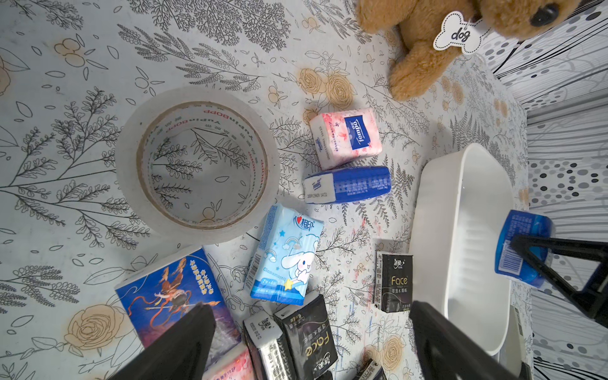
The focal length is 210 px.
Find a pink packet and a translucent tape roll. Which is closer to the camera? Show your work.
Pink packet: pixel (345, 132), depth ~ 22.2 cm
Translucent tape roll: pixel (197, 153), depth ~ 17.9 cm
Comparison: 17.9 < 22.2
Closer to the camera: translucent tape roll
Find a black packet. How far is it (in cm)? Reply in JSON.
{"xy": [393, 264], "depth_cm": 25.3}
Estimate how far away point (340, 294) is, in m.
0.241
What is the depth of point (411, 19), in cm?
26.9
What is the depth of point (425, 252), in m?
0.264
